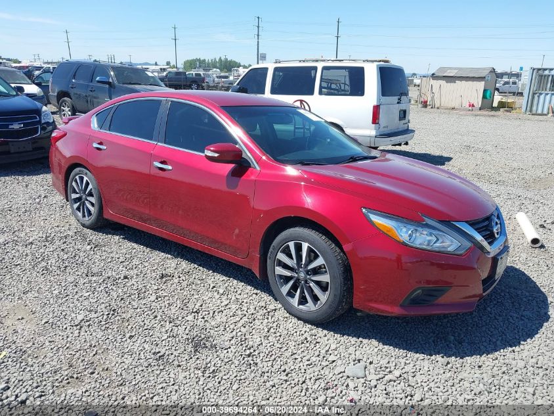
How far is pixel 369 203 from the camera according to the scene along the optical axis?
3.10 metres

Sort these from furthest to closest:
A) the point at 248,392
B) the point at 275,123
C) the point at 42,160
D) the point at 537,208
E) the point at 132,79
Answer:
the point at 132,79
the point at 42,160
the point at 537,208
the point at 275,123
the point at 248,392

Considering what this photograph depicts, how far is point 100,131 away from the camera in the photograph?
491cm

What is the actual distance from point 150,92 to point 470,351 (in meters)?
3.81

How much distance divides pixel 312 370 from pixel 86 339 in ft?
5.32

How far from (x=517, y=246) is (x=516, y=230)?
1.99 ft

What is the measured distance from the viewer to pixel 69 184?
526 centimetres

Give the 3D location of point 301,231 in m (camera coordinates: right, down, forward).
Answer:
(0.18, 0.17, 3.30)

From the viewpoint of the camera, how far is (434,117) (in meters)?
22.2

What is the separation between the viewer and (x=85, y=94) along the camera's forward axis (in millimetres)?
12527

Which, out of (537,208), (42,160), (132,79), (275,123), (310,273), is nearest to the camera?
(310,273)

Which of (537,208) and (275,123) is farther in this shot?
(537,208)

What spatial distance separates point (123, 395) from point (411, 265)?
1.96 meters

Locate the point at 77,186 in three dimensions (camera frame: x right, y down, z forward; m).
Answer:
(-2.31, -0.25, 5.17)

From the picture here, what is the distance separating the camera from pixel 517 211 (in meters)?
6.29

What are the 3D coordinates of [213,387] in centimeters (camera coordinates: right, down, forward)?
(-39, 110, 275)

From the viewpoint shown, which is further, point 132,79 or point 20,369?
point 132,79

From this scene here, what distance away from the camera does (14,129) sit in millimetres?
7902

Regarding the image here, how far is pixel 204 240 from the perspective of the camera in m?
3.97

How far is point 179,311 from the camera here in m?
3.60

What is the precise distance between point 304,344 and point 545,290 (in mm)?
2406

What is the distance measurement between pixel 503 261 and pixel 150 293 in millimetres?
2876

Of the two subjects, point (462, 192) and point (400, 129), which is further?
point (400, 129)
